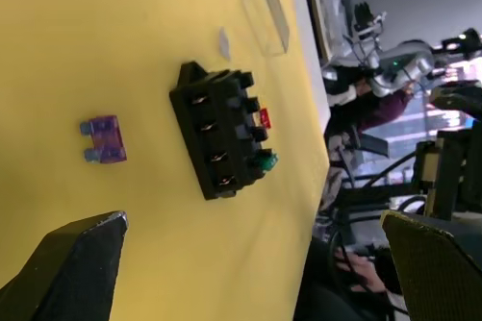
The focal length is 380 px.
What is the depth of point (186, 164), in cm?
20.9
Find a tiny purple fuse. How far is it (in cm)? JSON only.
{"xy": [102, 128], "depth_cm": 14.4}
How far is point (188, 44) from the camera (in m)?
0.23
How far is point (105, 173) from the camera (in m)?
0.15
